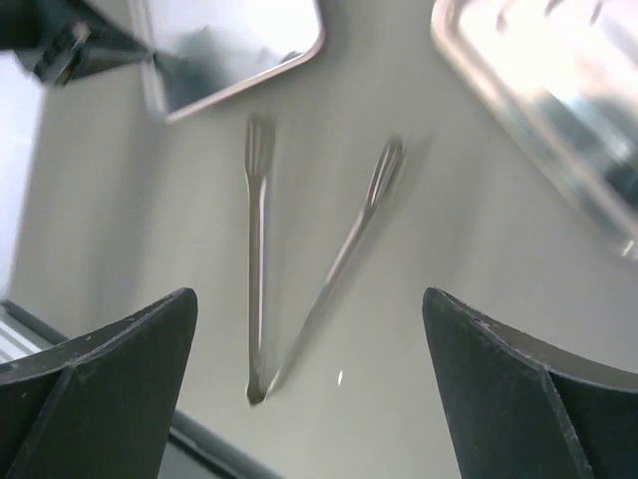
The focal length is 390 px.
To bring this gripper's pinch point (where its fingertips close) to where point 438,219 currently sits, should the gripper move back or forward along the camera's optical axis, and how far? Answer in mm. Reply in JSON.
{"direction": "forward", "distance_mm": 166}

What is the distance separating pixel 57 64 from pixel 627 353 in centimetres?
47.9

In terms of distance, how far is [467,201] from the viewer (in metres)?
0.306

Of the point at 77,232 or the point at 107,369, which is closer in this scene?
the point at 107,369

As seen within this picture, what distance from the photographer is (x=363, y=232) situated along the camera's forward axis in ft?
1.123

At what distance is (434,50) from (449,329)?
0.906 feet

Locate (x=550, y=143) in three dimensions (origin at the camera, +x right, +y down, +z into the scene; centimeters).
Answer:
(16.7, -7.2, 27.8)

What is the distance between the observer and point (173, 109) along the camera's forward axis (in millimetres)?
408

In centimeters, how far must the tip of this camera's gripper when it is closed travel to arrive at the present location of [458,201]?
20.3

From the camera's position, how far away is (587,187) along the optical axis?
268mm

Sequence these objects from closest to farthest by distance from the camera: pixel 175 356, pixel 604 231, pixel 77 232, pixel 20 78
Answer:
1. pixel 175 356
2. pixel 604 231
3. pixel 77 232
4. pixel 20 78

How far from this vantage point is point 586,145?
271 mm

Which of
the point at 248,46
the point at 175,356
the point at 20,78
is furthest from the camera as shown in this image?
the point at 20,78

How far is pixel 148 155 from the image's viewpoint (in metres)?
0.462

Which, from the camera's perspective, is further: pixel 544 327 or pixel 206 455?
pixel 206 455

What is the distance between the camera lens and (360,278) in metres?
0.343

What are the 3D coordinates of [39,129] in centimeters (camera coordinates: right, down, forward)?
(-41.0, -16.6, 56.6)

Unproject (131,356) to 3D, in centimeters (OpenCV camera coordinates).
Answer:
(-4.6, 2.8, 9.5)

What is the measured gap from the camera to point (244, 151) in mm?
400

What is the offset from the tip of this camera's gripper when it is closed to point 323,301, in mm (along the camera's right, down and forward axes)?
(8, 34, 209)

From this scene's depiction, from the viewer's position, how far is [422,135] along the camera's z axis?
1.058 feet

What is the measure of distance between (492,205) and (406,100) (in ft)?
0.372

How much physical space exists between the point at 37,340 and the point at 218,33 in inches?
19.40

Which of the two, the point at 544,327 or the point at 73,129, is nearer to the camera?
the point at 544,327

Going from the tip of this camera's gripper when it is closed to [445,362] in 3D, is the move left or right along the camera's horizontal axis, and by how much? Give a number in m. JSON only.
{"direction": "right", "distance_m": 0.045}

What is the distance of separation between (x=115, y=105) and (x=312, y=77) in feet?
0.923

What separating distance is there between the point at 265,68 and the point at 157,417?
360mm
